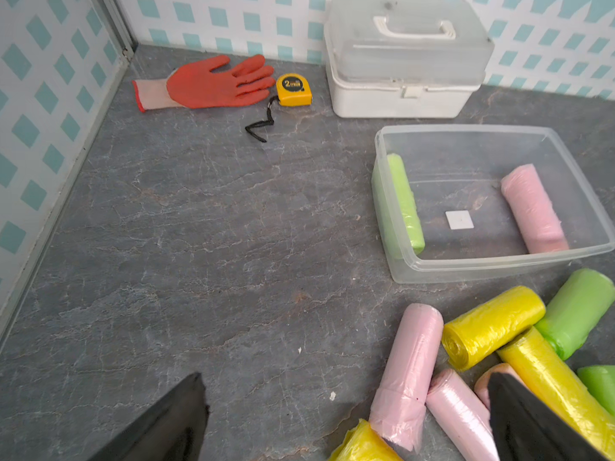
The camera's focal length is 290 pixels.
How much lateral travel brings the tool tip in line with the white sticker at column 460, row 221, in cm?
18.4 cm right
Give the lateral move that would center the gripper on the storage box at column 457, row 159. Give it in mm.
183 mm right
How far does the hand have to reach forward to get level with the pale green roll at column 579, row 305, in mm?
229 mm
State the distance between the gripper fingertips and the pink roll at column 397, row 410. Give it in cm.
22.1 cm
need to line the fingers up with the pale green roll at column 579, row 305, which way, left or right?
Right
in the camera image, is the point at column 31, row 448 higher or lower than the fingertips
Lower
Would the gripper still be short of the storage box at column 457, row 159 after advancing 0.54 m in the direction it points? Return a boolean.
False
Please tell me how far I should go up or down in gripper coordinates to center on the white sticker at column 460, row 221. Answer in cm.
10.3 cm down
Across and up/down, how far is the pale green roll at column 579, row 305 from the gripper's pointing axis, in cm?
30.8 cm right / 16.1 cm down
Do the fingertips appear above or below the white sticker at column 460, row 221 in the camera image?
Below
